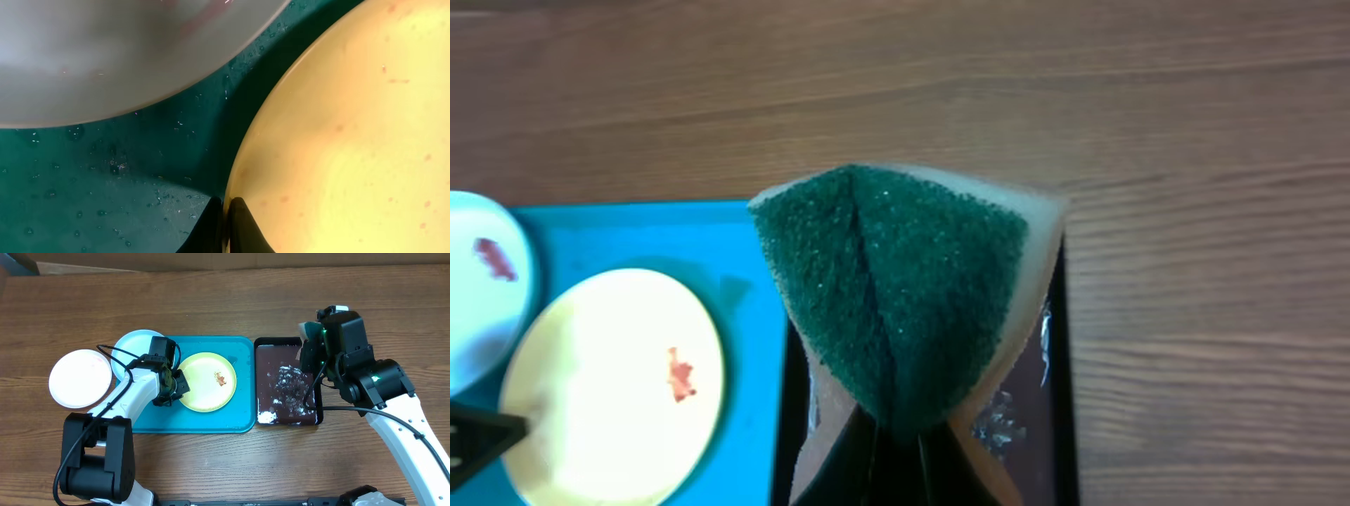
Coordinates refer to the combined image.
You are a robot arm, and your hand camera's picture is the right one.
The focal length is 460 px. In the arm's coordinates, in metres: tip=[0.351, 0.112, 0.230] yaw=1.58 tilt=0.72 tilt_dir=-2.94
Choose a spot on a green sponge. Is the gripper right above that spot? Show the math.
Green sponge: at (894, 287)
Going straight down, the gripper lands at: (952, 393)
Offset right in the image: about 0.002 m
Offset up in the image: about 0.023 m
Image right, in the arm's axes = (cos(yaw), sin(yaw)) = (cos(1.58), sin(1.58)) = (-0.009, 1.000)
Image up, in the arm's axes = (-sin(yaw), cos(yaw)) = (-1.000, -0.009)
Move = offset right * image right + offset up * image up = 0.002 * (-0.009, 1.000) + 0.023 * (-1.000, -0.009) = (-0.023, 0.002) m
New position = tip + move = (0.351, 0.112) + (-0.023, 0.002) = (0.328, 0.114) m
Length of the move = sqrt((-0.023)^2 + 0.002^2) = 0.023 m
Lined up (within 0.02 m)? 0.023 >= 0.02, so no
